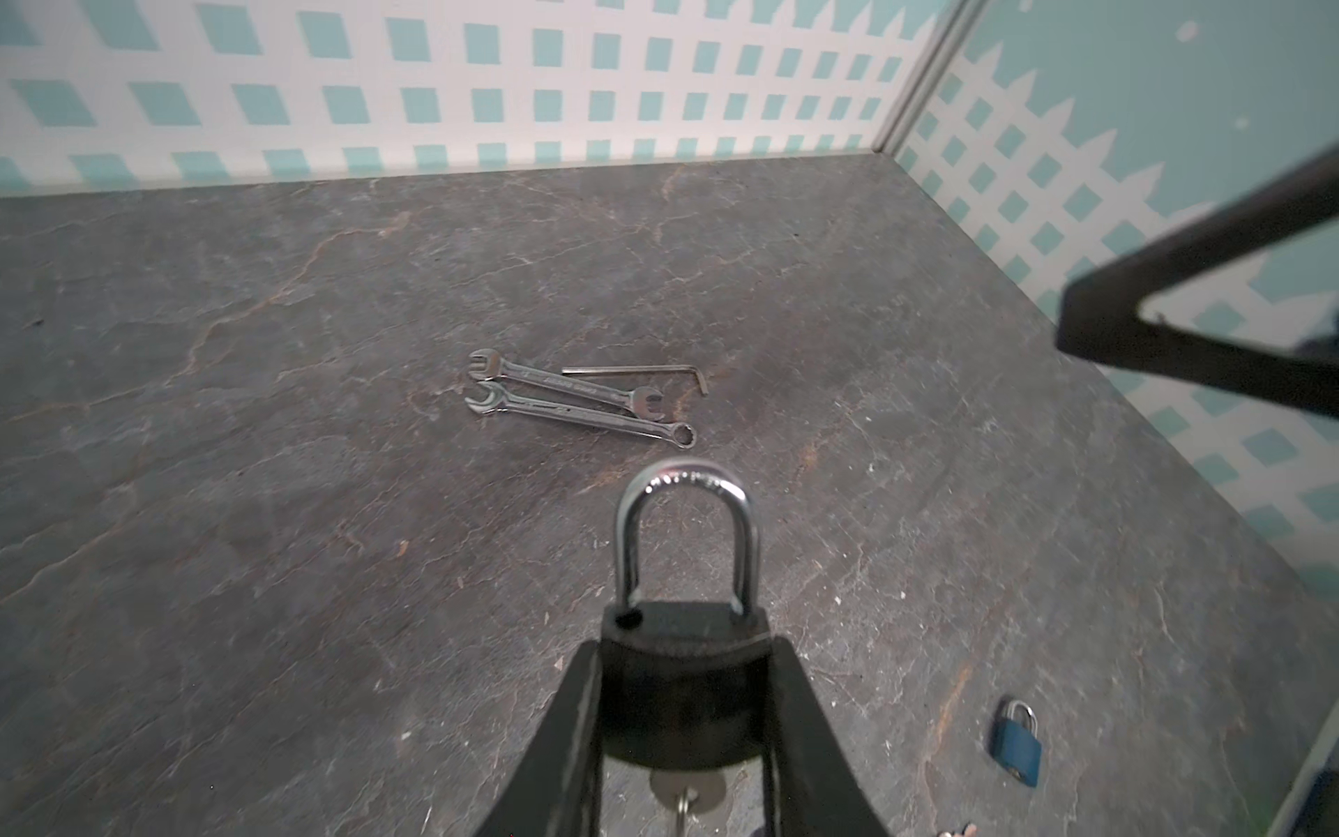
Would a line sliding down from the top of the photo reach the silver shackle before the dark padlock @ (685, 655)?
yes
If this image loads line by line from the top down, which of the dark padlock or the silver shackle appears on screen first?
the silver shackle
